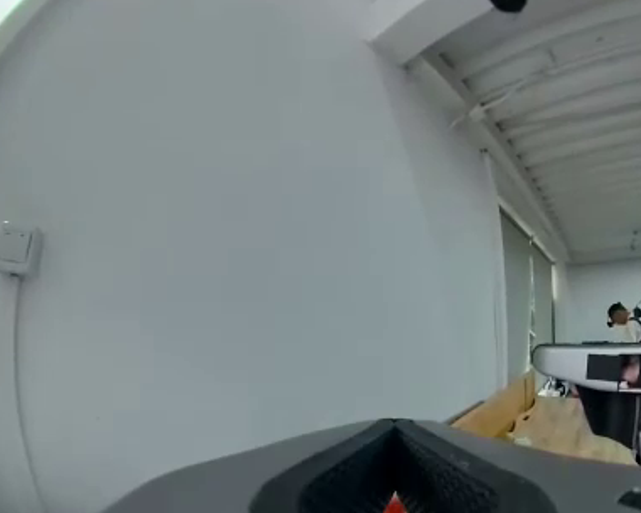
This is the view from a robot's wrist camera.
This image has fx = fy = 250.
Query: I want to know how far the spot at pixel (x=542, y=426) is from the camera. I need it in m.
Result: 0.994 m
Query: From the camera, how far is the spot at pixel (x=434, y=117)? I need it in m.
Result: 1.199 m
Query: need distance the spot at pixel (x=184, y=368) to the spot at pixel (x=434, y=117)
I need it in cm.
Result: 147.7 cm
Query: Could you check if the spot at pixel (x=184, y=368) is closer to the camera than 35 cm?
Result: No
